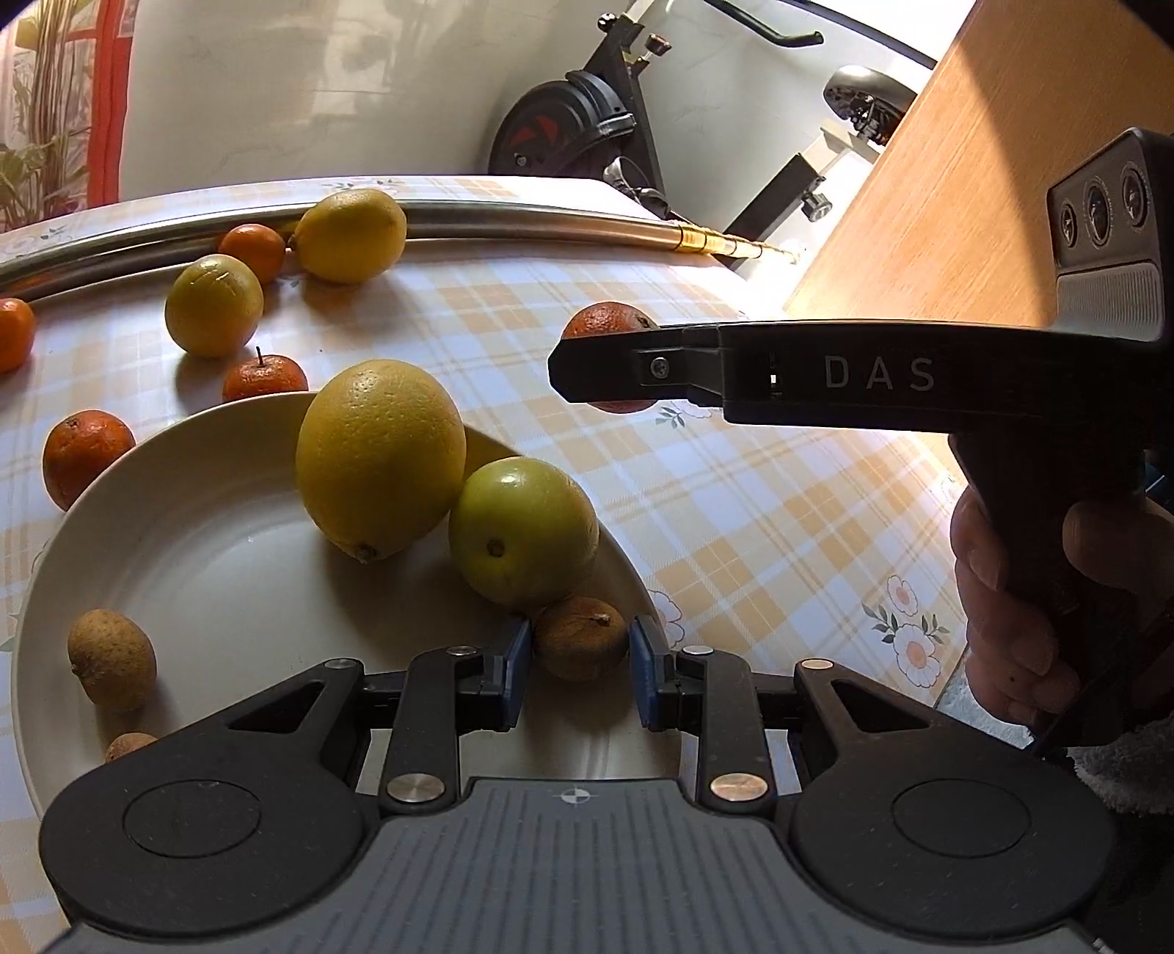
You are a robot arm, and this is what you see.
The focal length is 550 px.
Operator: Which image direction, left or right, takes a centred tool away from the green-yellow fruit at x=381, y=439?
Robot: Right
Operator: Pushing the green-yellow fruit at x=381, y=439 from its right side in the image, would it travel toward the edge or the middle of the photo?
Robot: The edge
